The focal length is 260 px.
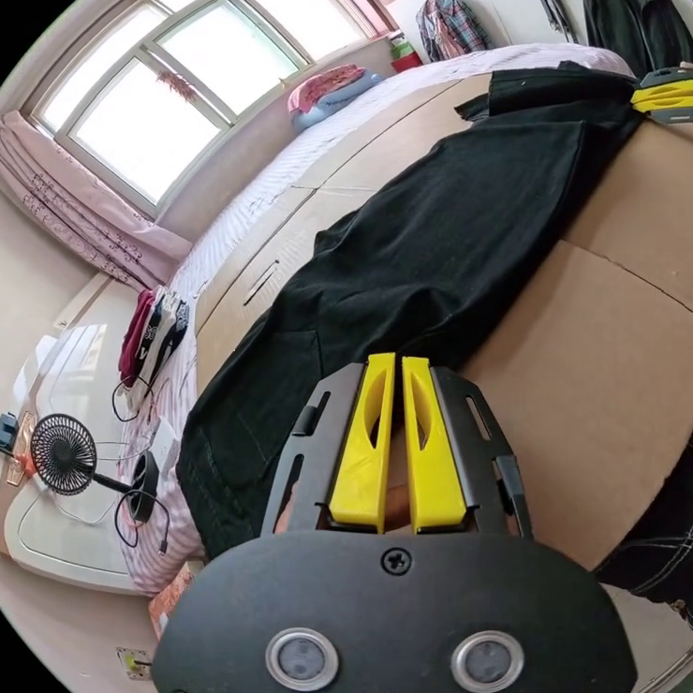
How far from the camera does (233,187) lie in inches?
81.75

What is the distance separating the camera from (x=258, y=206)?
118.2 cm

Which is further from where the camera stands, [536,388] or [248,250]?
[248,250]

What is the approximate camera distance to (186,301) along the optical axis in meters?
1.19

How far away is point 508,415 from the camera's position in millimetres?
164

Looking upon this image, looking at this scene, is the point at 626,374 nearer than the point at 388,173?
Yes

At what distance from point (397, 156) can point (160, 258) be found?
7.692 ft

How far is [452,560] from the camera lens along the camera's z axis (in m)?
0.04

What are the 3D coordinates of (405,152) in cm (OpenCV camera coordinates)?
(11.0, -41.7, 47.0)

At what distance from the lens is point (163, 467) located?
506 mm

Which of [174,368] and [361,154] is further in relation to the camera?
[174,368]

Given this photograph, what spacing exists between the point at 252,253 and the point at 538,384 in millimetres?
767

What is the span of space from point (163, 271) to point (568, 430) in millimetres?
2724

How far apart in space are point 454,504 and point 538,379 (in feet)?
0.50

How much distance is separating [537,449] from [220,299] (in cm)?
80.0

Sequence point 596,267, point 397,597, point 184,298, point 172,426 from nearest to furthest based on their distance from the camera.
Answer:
point 397,597, point 596,267, point 172,426, point 184,298

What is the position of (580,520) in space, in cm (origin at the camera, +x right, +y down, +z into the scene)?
(14.4, 11.2, 10.0)

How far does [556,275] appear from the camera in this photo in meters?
0.18

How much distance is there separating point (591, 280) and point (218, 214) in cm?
258.3

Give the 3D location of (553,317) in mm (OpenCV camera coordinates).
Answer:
(165, -25, 169)

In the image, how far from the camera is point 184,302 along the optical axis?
1.13 m

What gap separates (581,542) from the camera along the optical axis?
0.305 ft

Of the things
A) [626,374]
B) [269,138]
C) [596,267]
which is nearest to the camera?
[626,374]
